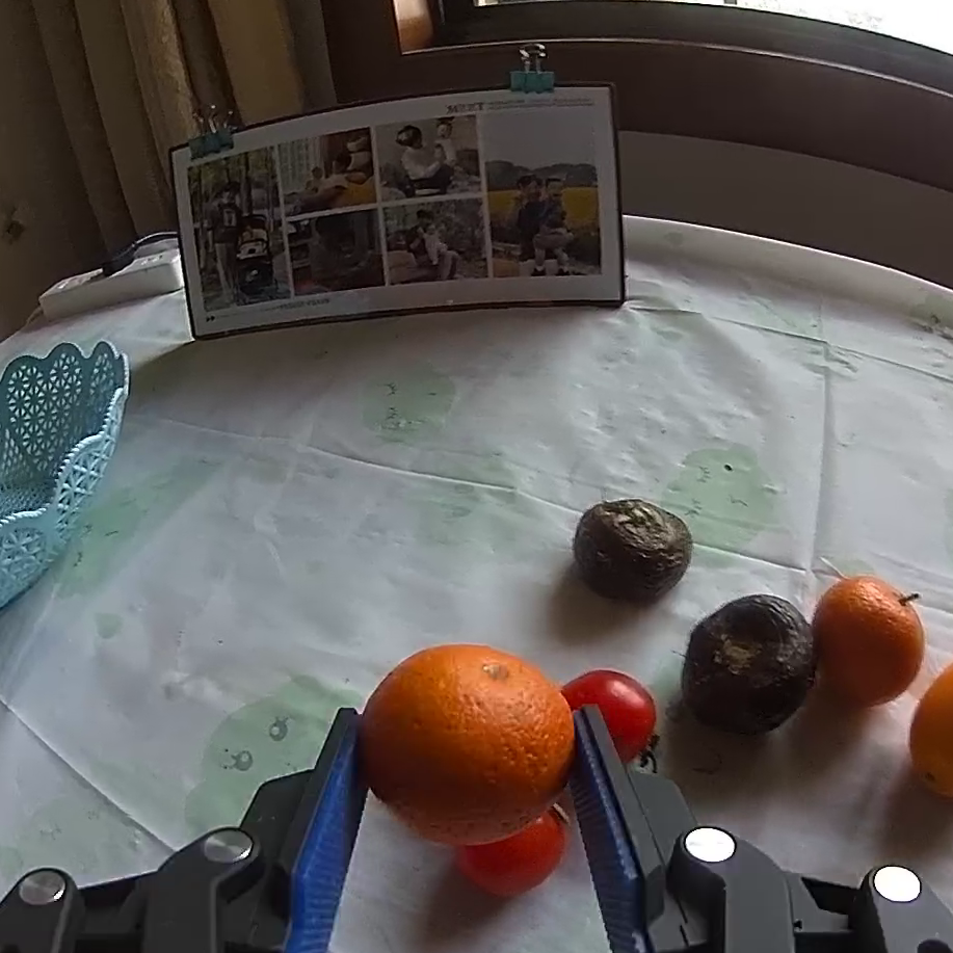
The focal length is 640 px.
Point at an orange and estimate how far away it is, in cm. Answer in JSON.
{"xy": [465, 736], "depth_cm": 10.1}
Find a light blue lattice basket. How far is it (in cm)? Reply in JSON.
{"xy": [3, 469], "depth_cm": 30.9}
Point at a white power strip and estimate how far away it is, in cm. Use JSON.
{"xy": [153, 275], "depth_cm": 49.1}
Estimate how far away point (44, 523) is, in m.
0.207
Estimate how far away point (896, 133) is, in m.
0.446
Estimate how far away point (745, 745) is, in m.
0.168
